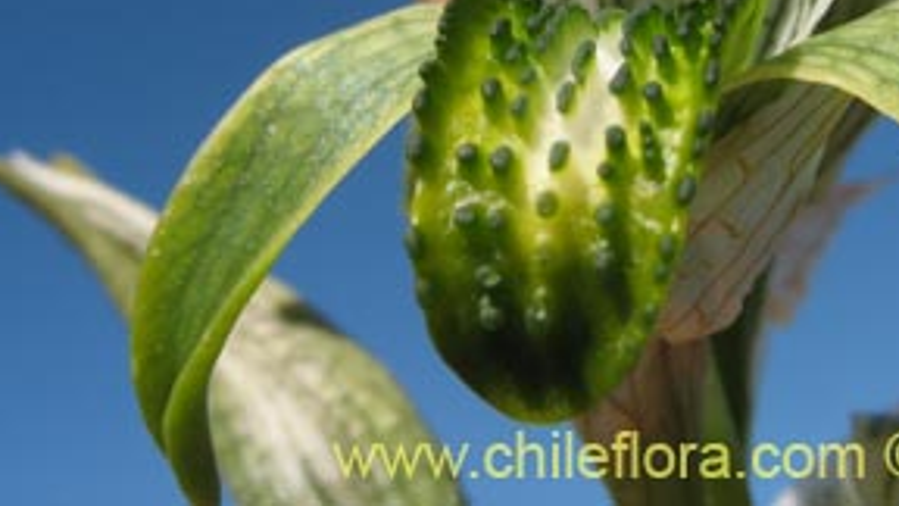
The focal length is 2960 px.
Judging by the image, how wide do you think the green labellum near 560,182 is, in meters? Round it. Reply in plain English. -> The estimated width of the green labellum near 560,182 is 0.01 m.
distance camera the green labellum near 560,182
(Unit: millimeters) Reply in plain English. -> Measured from the camera, the green labellum near 560,182 is 101 mm away.
